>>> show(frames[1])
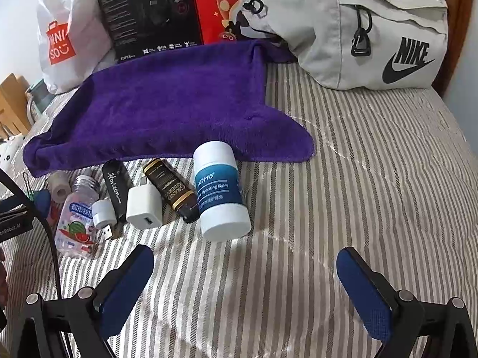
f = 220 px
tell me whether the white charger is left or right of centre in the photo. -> Left
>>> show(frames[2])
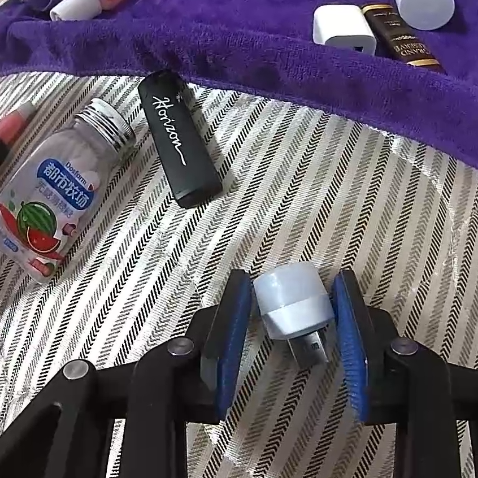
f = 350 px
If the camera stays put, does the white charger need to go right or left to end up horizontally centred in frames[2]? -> Left
